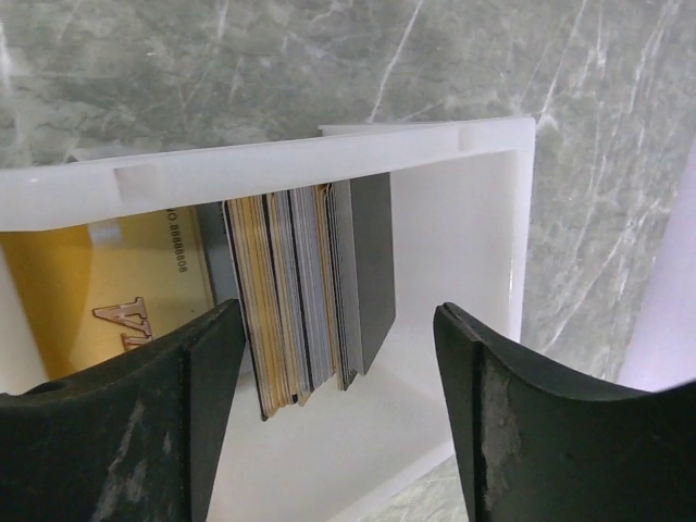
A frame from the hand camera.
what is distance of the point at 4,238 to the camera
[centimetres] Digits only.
12.8
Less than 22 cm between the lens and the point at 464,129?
yes
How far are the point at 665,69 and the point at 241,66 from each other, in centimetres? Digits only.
36.3
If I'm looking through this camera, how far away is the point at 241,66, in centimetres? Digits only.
16.0
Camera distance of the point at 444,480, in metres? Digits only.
0.104
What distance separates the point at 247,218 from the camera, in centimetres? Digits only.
12.5
